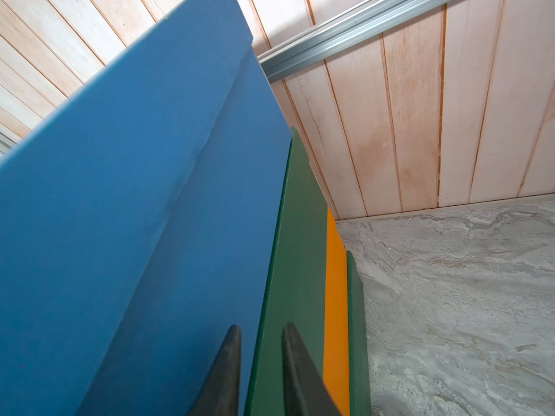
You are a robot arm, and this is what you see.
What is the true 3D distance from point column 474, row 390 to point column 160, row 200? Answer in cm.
46.3 cm
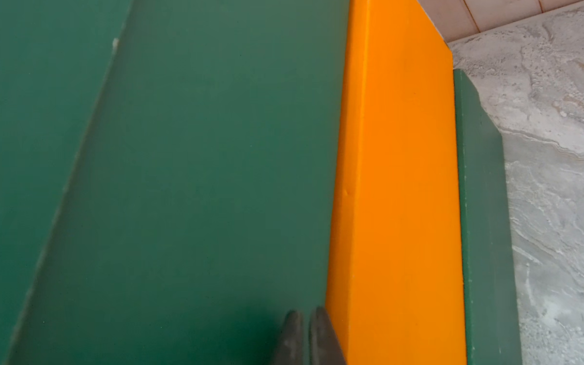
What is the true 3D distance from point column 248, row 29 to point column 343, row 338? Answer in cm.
10.4 cm
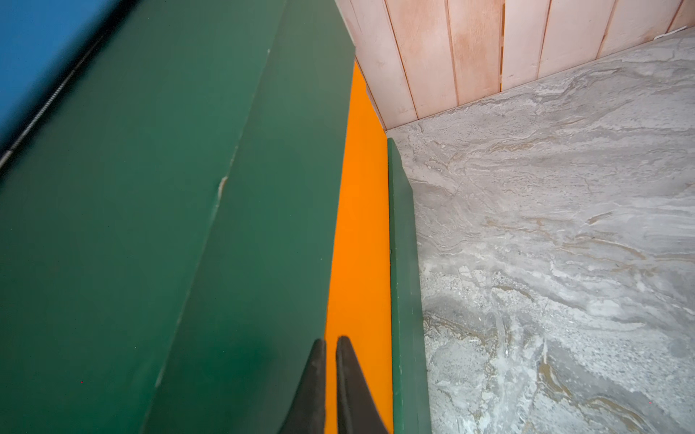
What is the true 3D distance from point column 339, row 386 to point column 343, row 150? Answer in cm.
11.9 cm
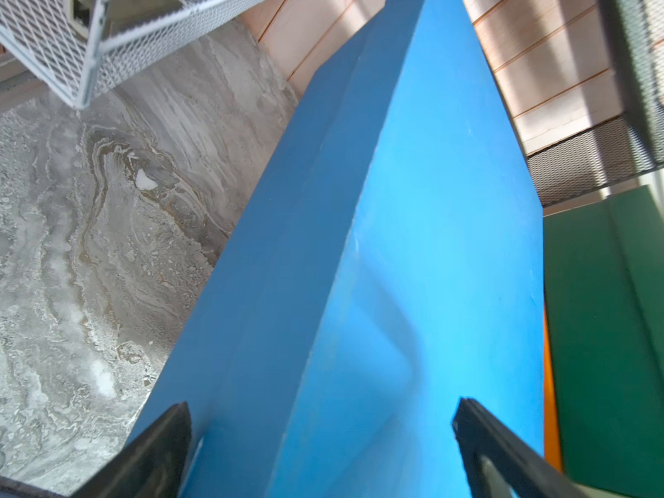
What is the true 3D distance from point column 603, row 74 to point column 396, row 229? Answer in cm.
44.6 cm
